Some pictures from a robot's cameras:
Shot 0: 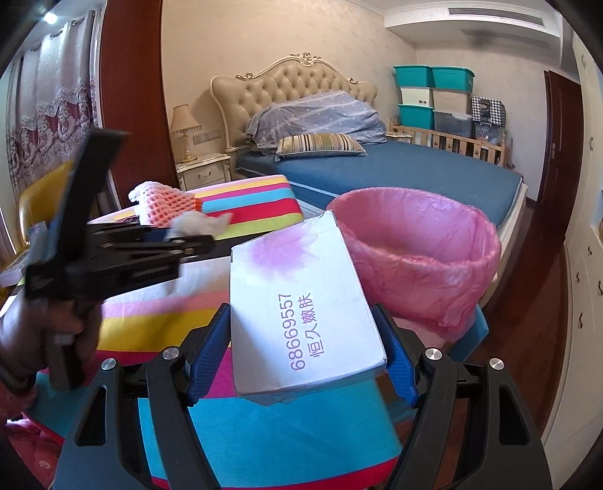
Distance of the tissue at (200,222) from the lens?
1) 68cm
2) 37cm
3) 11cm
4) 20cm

4

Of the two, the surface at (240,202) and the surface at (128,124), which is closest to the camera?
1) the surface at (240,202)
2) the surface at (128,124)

1

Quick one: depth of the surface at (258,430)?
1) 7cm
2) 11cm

2

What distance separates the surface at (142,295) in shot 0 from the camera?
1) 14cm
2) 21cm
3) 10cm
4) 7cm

2

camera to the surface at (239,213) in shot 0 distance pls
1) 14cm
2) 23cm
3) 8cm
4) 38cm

4

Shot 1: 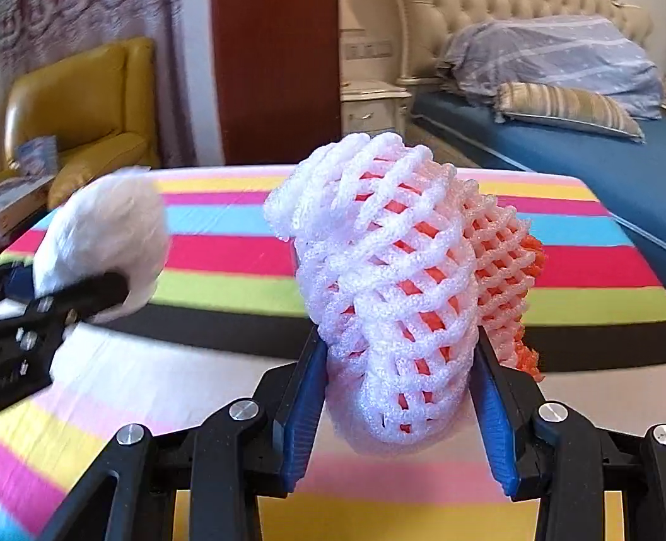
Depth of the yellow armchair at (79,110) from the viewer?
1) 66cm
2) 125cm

2

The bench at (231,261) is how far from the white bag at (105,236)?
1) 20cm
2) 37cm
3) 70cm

1

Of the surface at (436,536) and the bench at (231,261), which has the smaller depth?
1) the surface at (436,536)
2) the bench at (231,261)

1

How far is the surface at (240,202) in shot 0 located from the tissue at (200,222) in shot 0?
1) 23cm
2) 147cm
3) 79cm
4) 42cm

1

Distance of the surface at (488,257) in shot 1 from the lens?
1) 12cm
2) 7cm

1

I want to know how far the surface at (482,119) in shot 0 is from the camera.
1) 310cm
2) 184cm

2

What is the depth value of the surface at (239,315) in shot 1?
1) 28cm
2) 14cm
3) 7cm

1

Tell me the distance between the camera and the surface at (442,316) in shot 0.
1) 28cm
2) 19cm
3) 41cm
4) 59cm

2

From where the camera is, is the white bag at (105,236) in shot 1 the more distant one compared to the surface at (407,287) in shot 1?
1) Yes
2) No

1

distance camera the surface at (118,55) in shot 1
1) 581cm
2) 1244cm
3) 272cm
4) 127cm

4

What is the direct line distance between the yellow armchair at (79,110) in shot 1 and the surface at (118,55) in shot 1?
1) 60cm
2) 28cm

2

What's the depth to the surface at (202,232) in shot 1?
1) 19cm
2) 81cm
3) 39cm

3

